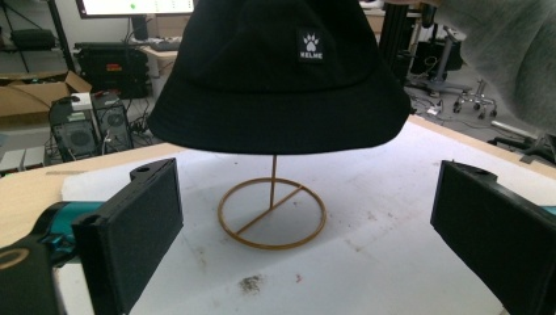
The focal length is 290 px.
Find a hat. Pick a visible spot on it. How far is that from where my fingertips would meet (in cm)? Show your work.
Where the fingertips would meet: at (302, 176), depth: about 11.4 cm
Hat: at (282, 87), depth: about 27.3 cm
Ahead = object depth - fingertip depth = 27.3 - 11.4 = 15.9 cm
Right of the fingertips: about -0.6 cm
Down from the fingertips: about -7.5 cm
Total distance = sqrt(ahead^2 + right^2 + down^2) = sqrt(15.9^2 + (-0.6)^2 + (-7.5)^2) = 17.6 cm
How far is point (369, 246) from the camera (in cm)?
38.0
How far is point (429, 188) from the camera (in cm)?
50.7
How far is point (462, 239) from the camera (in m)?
0.08
